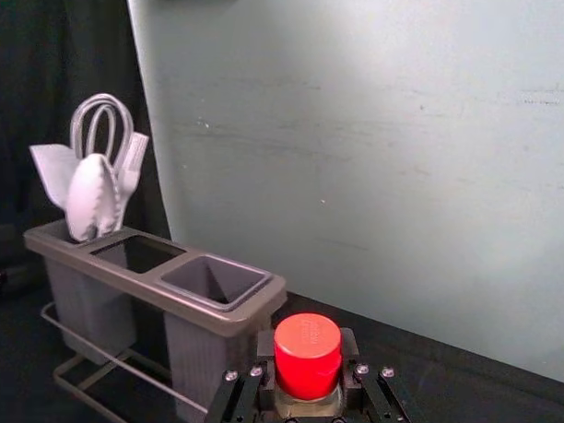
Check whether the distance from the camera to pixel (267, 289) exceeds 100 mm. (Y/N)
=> Y
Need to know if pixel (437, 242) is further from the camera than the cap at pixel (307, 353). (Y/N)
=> Y
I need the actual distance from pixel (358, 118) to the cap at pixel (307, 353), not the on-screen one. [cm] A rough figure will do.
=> about 62 cm
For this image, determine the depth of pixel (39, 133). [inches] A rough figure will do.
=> about 31 in
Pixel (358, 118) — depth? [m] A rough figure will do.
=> about 0.69 m
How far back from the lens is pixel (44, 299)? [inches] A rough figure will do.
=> about 19 in
